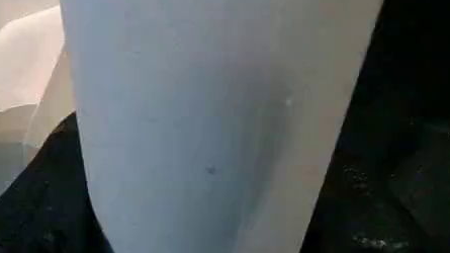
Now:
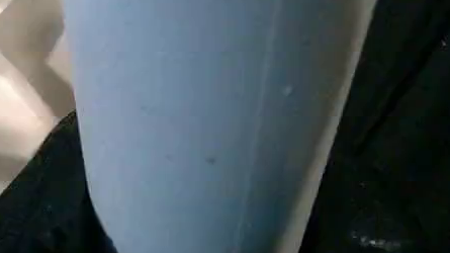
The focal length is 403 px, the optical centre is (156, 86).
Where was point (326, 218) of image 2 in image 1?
on the gripper
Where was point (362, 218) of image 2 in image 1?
on the gripper
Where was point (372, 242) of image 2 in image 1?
on the gripper
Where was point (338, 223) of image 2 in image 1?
on the gripper
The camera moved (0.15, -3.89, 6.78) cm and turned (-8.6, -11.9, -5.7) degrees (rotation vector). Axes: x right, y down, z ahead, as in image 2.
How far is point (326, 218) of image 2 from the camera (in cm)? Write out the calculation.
In image 1: it moves with the camera, so can't triangulate
Depth by eye ≈ 6.9 cm
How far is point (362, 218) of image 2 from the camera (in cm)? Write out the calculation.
In image 1: it moves with the camera, so can't triangulate
Depth by eye ≈ 6.6 cm
